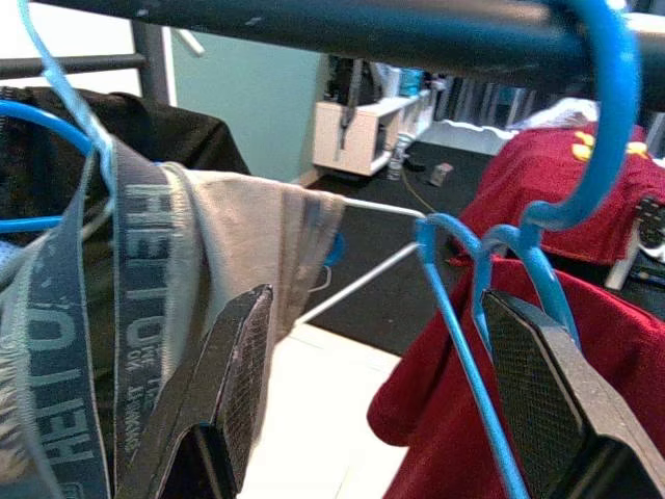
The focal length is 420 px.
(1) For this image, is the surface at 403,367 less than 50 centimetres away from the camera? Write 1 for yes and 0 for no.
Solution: 1
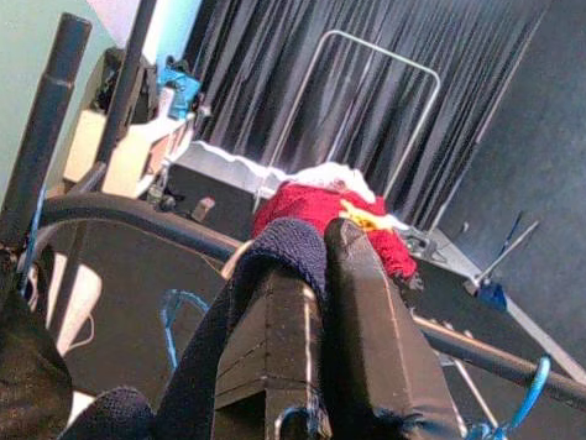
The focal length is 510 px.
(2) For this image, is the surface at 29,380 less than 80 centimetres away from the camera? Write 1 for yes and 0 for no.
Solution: 1
